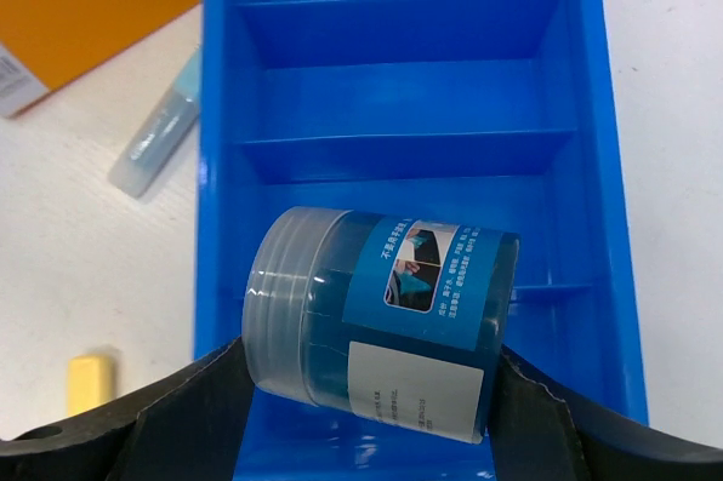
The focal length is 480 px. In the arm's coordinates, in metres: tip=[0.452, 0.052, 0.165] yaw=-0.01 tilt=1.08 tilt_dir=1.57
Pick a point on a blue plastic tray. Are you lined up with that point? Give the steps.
Blue plastic tray: at (434, 109)
Going straight down, the gripper lands at: (368, 350)
Offset right in the picture: about 0.034 m
Offset up in the picture: about 0.169 m
Picture right, in the arm's axes = (cos(yaw), sin(yaw)) = (cos(-0.01), sin(-0.01)) = (1.000, -0.010)
Picture up, in the arm's axes = (-sin(yaw), cos(yaw)) = (0.010, 1.000)
Move = offset right * picture right + offset up * picture up = 0.034 * (1.000, -0.010) + 0.169 * (0.010, 1.000) = (0.036, 0.169) m
Goal = tip + move = (0.452, 0.052) + (0.036, 0.169) = (0.488, 0.221) m
Distance to move = sqrt(0.036^2 + 0.169^2) = 0.173 m
Lined up (within 0.02 m)? 0.173 >= 0.02, so no
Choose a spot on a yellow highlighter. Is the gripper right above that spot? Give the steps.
Yellow highlighter: at (90, 372)
Going straight down, the gripper lands at: (368, 350)
Offset right in the picture: about -0.170 m
Offset up in the picture: about -0.004 m
Picture right, in the arm's axes = (cos(yaw), sin(yaw)) = (cos(-0.01), sin(-0.01)) = (1.000, -0.010)
Picture up, in the arm's axes = (-sin(yaw), cos(yaw)) = (0.010, 1.000)
Move = offset right * picture right + offset up * picture up = -0.170 * (1.000, -0.010) + (-0.004) * (0.010, 1.000) = (-0.170, -0.002) m
Goal = tip + move = (0.452, 0.052) + (-0.170, -0.002) = (0.282, 0.050) m
Distance to move = sqrt((-0.170)^2 + (-0.002)^2) = 0.170 m
Lined up (within 0.02 m)? 0.170 >= 0.02, so no
